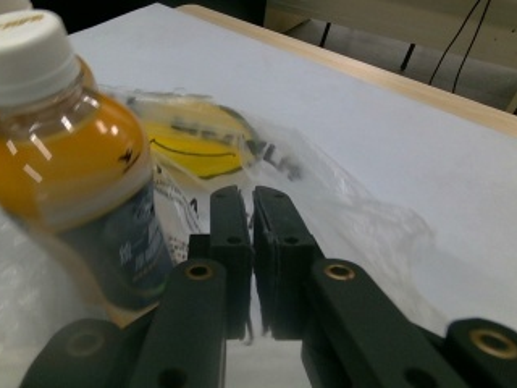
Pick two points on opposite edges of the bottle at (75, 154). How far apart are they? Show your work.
Physical size: about 5.3 cm
Edge pixels: (5, 209), (130, 113)
Apparent size = sqrt((130 - 5)^2 + (209 - 113)^2) = 158 px
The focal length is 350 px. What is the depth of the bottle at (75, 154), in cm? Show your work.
Distance = focal length * physical size / apparent size = 350 * 5.3 / 158 = 11.7 cm
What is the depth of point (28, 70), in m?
0.098
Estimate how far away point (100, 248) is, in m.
0.134
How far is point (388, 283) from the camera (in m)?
0.213
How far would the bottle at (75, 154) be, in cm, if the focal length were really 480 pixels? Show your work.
Distance = focal length * physical size / apparent size = 480 * 5.3 / 158 = 16.1 cm
